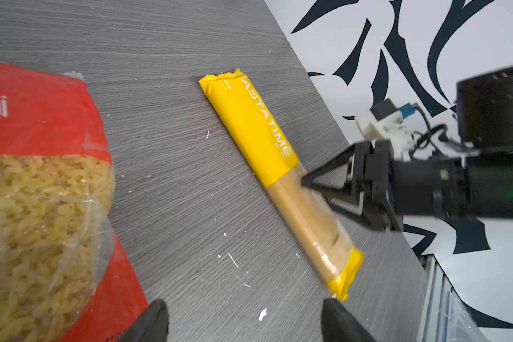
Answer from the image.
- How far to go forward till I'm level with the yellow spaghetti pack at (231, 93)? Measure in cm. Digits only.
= 23.2
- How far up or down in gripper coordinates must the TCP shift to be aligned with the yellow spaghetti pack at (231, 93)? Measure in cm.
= 5.5 up
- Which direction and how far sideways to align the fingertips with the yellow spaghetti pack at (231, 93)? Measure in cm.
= 1.1 left
